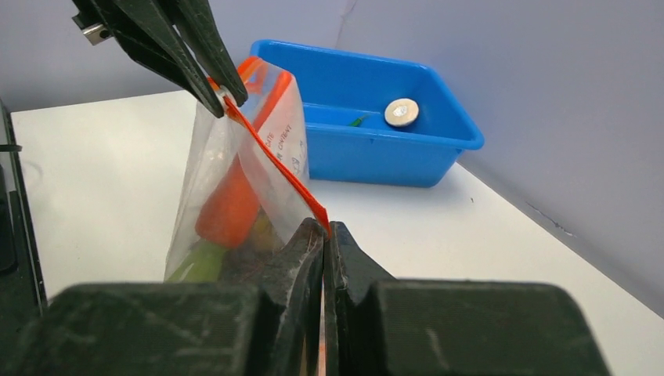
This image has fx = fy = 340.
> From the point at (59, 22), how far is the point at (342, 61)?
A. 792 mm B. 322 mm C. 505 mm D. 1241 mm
C
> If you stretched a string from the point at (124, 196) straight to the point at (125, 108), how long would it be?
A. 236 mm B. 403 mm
A
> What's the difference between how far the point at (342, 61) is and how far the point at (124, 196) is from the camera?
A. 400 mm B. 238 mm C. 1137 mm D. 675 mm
B
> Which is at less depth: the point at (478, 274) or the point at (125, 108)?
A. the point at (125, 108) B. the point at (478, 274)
B
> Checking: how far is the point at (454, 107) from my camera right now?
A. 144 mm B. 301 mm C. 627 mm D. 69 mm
C
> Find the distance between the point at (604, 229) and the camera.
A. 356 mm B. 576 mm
B
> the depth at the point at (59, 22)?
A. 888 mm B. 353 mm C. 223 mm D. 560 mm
D
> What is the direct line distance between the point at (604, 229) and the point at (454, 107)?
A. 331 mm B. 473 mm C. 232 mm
A
